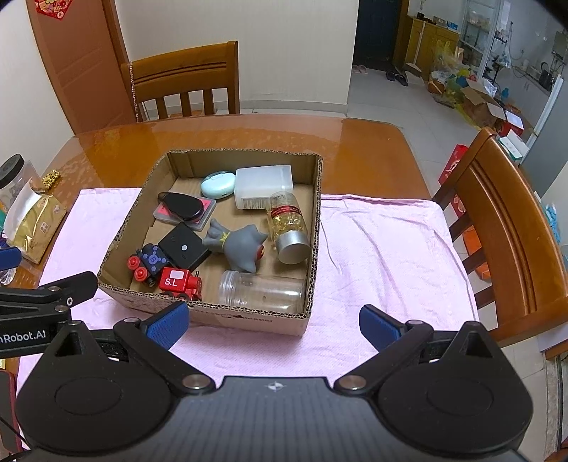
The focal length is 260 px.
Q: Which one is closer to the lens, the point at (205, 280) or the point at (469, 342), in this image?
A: the point at (469, 342)
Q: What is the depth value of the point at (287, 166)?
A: around 38.5 cm
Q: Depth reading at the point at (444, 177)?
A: around 142.1 cm
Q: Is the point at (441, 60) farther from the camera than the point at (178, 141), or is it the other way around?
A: the point at (441, 60)
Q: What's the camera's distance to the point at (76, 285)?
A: around 12.7 cm
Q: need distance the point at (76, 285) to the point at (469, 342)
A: around 20.2 cm
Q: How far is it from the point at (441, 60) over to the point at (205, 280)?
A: around 374.6 cm
